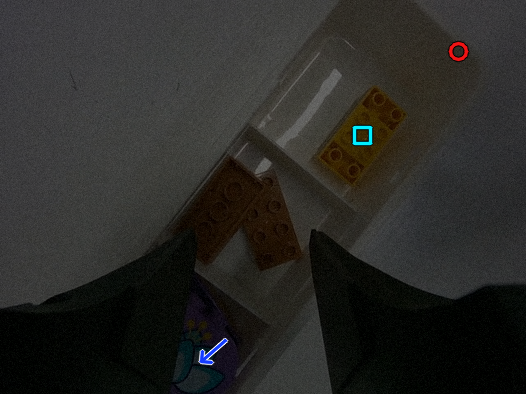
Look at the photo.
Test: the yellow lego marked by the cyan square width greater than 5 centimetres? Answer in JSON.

{"estimate": false}

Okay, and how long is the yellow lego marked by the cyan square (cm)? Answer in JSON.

{"estimate_cm": 6.0}

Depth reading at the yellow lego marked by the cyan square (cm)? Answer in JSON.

{"estimate_cm": 21.3}

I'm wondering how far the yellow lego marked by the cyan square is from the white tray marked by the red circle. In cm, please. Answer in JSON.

{"estimate_cm": 7.0}

